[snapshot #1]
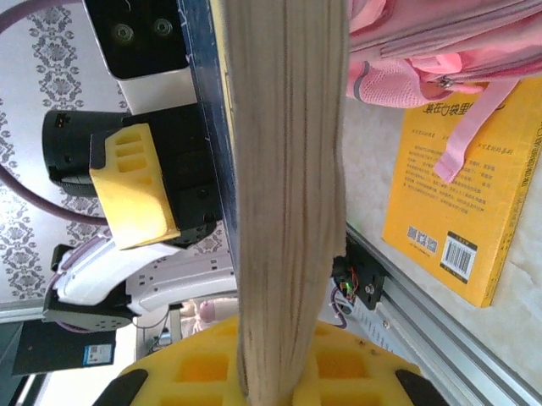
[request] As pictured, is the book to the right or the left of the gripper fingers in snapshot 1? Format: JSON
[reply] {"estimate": "right"}
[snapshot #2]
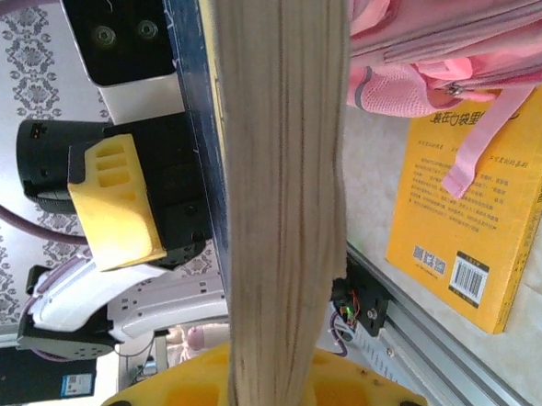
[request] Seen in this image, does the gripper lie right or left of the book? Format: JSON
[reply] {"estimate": "left"}
